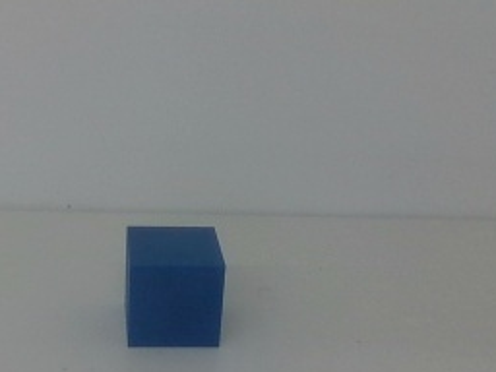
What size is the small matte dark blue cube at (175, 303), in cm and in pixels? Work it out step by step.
Actual span ≈ 7.0 cm
Edges: (175, 227), (175, 345)
Span in the image = 345 - 227 = 118 px
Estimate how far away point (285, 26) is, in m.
0.592
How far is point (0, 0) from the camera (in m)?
0.583
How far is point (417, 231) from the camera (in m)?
0.638
